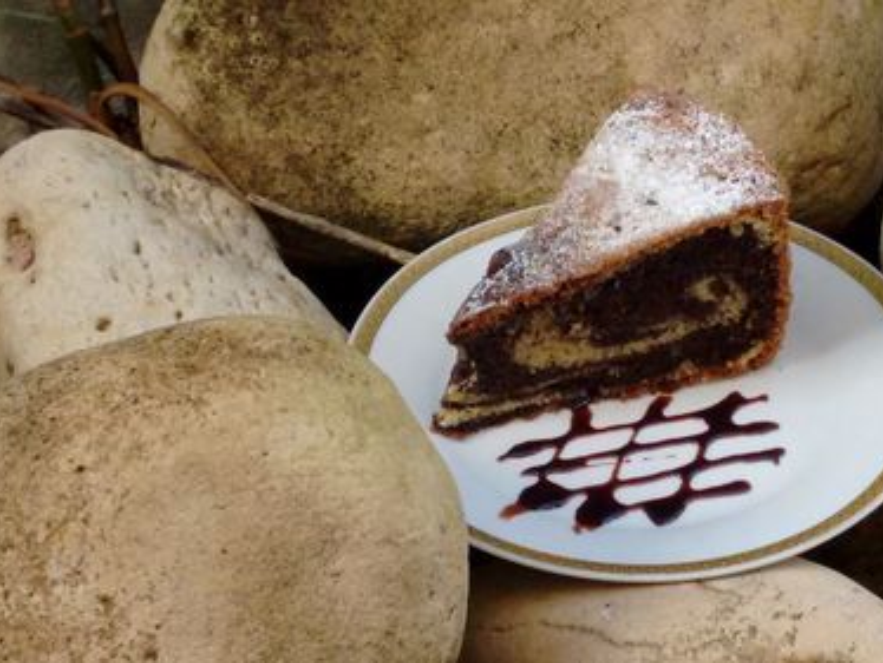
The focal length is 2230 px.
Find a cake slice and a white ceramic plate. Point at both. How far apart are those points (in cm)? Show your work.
Cake slice: at (629, 274), depth ≈ 72.5 cm
White ceramic plate: at (806, 388), depth ≈ 72.0 cm
Offset across the image ≈ 6.8 cm
Depth offset = 72.5 − 72.0 = 0.5 cm
Straight-line distance = √(offset across the image² + depth offset²) = √(6.8² + 0.5²) = 6.8 cm
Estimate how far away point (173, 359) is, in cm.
57.5
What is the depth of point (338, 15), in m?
0.772
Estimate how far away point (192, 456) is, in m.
0.557
